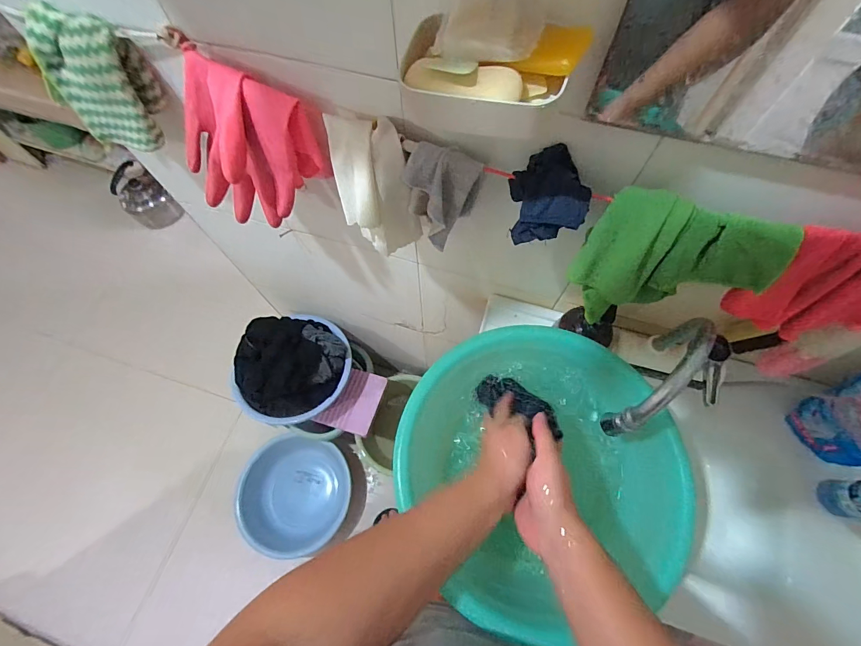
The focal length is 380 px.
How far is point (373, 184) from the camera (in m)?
0.405
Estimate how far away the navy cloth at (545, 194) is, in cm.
39.4
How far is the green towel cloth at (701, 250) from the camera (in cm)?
40.3
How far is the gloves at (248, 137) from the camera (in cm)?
45.3
